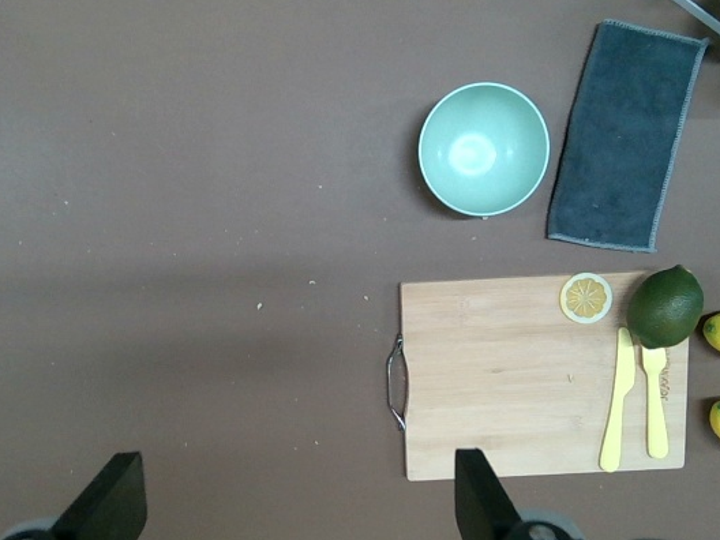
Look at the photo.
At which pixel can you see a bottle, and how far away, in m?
This image doesn't seem to have a bottle in it.
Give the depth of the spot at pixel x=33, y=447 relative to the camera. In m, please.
About 0.611 metres.
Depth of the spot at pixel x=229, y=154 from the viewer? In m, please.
About 0.576 metres.
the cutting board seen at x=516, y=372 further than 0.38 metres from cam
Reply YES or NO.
YES.
